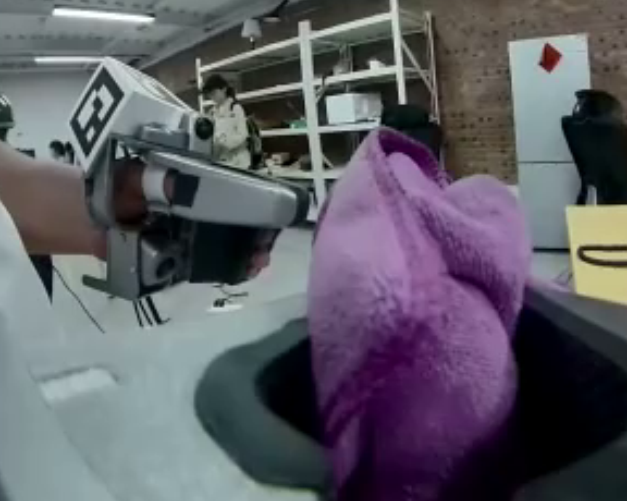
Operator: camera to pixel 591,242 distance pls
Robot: Approx. 64.2cm.
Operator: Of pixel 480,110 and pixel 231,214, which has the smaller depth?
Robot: Pixel 231,214.
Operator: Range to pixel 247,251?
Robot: Approx. 25.9cm.
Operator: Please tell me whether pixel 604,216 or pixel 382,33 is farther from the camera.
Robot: Pixel 382,33.
